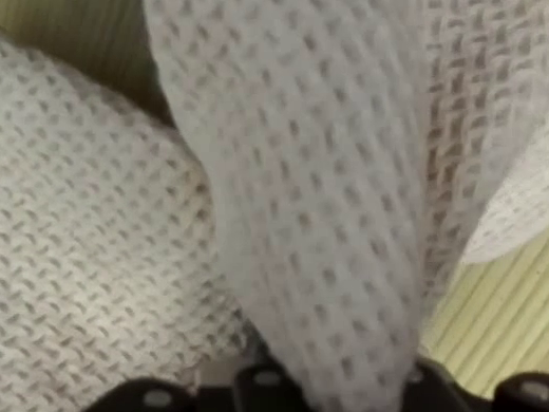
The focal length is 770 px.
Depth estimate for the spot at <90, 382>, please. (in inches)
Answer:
It's about 6.4 inches away.
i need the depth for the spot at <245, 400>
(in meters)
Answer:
It's 0.119 meters away.
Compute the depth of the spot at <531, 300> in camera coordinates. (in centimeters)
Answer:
Roughly 26.4 centimeters.
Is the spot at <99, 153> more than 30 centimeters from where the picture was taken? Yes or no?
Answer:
no
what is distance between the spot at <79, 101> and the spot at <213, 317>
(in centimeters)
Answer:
Roughly 5.5 centimeters.
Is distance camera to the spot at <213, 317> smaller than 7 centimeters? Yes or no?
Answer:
no
